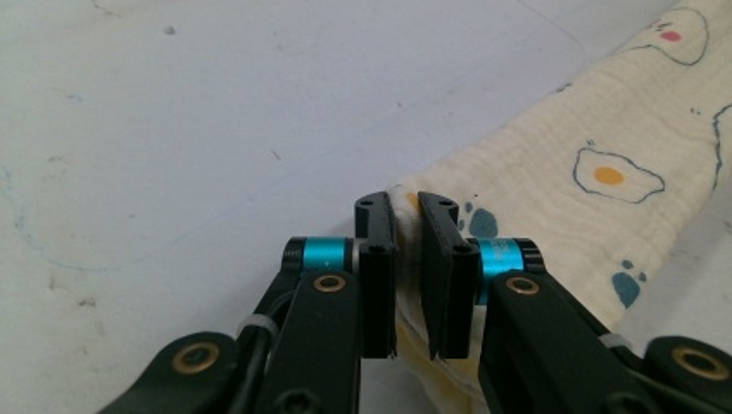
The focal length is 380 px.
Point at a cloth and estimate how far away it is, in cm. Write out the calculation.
Position in the image: (591, 178)
Edges: (524, 113), (638, 294)
Size in the image = sqrt((638 - 524)^2 + (294 - 113)^2) = 214 px
Actual size ≈ 8.2 cm
Distance from the camera = focal length * actual size / size in the image = 380 * 8.2 / 214 = 14.6 cm
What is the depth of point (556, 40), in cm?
22.4
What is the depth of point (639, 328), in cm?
13.3
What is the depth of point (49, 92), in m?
0.168
